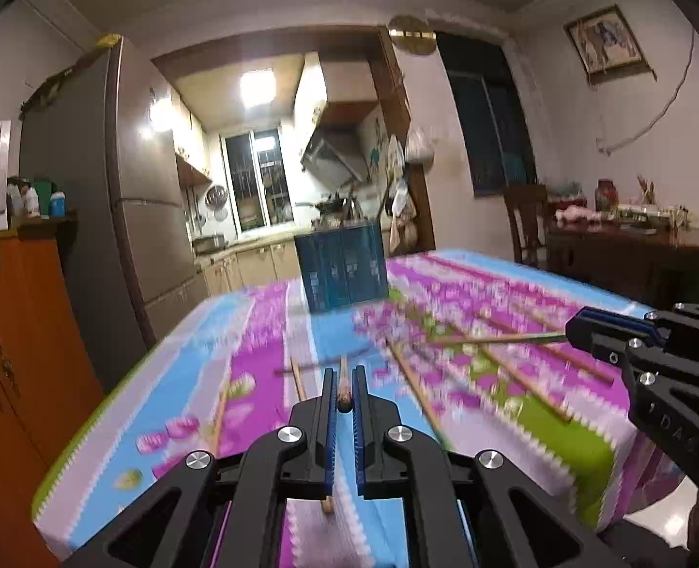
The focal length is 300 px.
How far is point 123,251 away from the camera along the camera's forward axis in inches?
29.80

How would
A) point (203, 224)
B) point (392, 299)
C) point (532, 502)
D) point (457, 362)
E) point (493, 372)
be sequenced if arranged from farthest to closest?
point (203, 224) → point (392, 299) → point (457, 362) → point (493, 372) → point (532, 502)

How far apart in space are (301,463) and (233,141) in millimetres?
4108

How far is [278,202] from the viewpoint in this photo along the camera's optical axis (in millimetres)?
3724

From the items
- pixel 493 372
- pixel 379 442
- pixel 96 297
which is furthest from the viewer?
pixel 96 297

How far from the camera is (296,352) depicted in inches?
15.12

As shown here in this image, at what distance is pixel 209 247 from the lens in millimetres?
2904

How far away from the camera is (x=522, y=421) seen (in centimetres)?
18.7

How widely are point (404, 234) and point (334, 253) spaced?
1.371 meters

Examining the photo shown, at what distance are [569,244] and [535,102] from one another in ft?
5.771

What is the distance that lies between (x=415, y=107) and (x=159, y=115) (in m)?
1.421

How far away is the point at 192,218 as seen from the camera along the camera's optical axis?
3240mm

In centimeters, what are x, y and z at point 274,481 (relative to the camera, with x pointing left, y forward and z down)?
(1.7, 5.5, 4.4)

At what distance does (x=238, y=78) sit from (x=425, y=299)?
108.04 inches

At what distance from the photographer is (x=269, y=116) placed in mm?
3275

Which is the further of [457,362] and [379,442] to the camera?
[457,362]

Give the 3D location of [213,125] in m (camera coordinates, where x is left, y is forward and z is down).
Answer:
(1.642, 3.009, -1.970)

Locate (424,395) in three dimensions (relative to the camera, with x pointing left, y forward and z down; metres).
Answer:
(-0.068, 0.248, 0.099)

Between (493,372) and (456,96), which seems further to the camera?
(456,96)

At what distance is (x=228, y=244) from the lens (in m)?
3.373

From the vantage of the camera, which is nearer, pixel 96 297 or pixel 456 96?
pixel 96 297

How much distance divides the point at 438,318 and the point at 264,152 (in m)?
3.812

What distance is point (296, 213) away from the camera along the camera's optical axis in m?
3.751
